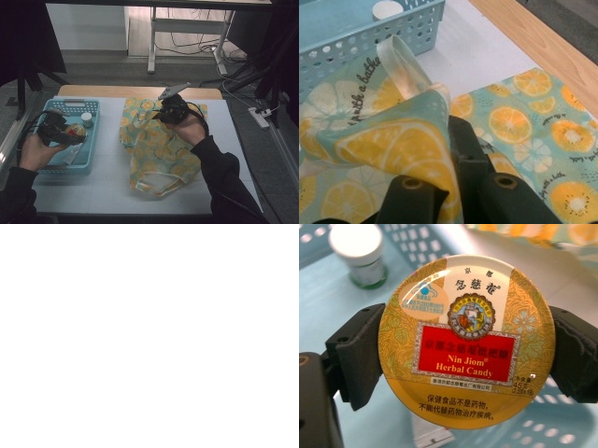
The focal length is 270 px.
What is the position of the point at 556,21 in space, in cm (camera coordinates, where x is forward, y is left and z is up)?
(150.0, -55.2, 46.6)

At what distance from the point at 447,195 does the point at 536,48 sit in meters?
0.415

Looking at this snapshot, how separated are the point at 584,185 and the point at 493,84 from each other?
0.504 feet

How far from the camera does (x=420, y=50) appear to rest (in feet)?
1.239

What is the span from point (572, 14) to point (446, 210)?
5.566 ft

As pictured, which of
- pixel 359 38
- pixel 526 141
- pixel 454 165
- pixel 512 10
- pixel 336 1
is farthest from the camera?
pixel 512 10

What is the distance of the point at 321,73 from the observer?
30.1 cm

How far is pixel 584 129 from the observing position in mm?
333

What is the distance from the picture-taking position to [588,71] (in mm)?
429

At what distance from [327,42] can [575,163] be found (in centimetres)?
29.2

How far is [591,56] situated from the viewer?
137.7 cm

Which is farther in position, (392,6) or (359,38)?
(392,6)

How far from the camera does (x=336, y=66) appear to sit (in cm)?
30.4

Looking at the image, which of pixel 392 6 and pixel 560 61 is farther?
pixel 560 61

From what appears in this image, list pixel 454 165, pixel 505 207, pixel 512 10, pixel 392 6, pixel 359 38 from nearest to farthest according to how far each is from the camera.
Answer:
pixel 505 207, pixel 454 165, pixel 359 38, pixel 392 6, pixel 512 10

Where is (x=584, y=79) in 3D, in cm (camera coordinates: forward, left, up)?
(41.9, -19.5, 4.6)

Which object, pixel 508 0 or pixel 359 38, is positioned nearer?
pixel 359 38

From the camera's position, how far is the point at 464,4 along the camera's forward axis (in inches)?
18.19

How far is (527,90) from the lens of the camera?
0.357 m

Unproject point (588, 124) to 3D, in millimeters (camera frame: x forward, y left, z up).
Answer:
(338, -163, -15)

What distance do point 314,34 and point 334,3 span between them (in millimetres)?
80

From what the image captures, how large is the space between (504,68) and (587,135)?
0.134m

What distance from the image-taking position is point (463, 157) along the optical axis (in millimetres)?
85
